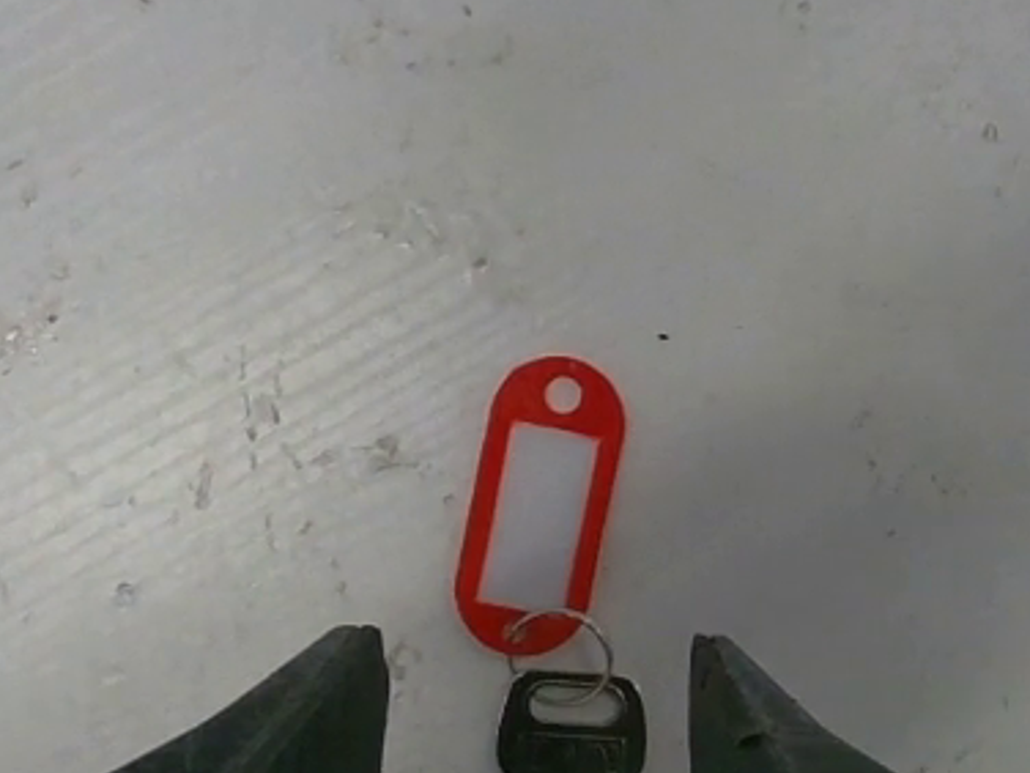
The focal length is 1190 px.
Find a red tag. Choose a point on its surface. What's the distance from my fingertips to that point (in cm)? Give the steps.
Where the fingertips would meet: pixel (533, 654), depth ≈ 14.9 cm
Red tag: pixel (551, 434), depth ≈ 19.5 cm
Forward = object depth − fingertip depth = 19.5 − 14.9 = 4.6 cm
Right of the fingertips ≈ 0.1 cm
Down from the fingertips ≈ -3.1 cm
Straight-line distance = √(forward² + right² + down²) = √(4.6² + 0.1² + (-3.1)²) = 5.5 cm
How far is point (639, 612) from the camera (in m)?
0.198
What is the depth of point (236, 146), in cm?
19.1
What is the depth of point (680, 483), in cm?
19.7
